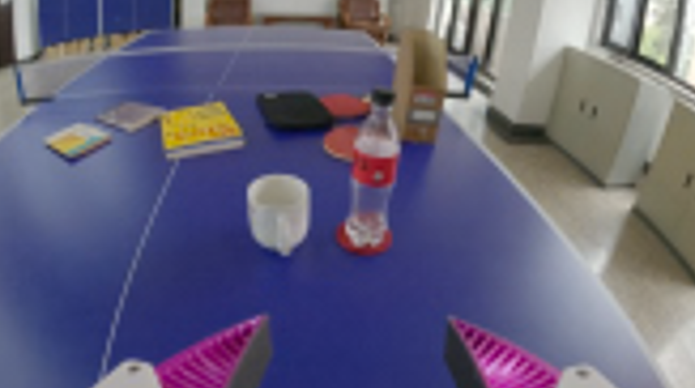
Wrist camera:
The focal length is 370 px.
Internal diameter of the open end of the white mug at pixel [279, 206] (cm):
8
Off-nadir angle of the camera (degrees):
57
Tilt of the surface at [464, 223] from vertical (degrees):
90
